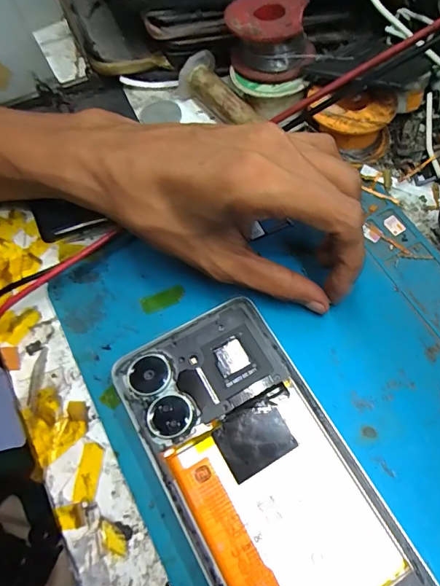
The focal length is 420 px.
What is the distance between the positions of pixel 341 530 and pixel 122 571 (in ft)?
0.305

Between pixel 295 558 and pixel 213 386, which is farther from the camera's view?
pixel 213 386

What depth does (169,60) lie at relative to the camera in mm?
314

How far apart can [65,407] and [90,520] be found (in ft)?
0.177

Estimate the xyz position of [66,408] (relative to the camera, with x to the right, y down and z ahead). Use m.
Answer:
(-0.070, 0.058, 0.220)

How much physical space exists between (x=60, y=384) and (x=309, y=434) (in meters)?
0.126

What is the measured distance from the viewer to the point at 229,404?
0.198m

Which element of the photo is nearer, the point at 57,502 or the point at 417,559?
the point at 417,559

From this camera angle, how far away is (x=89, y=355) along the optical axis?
228mm

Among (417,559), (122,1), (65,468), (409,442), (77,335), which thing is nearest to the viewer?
(417,559)

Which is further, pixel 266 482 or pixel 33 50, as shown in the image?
pixel 33 50

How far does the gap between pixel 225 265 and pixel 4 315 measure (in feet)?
0.408

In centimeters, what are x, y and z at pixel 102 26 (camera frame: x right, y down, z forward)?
(-7.5, -18.4, 33.4)

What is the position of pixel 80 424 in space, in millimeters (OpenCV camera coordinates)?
(-63, 64, 214)

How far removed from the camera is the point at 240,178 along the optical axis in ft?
0.539

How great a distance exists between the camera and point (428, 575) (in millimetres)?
150

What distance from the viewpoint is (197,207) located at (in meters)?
0.186

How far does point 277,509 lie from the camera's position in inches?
6.80

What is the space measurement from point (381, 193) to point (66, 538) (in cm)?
24.2

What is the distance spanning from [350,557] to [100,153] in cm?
20.5

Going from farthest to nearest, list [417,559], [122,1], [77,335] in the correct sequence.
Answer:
1. [122,1]
2. [77,335]
3. [417,559]

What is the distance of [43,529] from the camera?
1.181ft

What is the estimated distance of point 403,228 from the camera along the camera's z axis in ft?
0.782
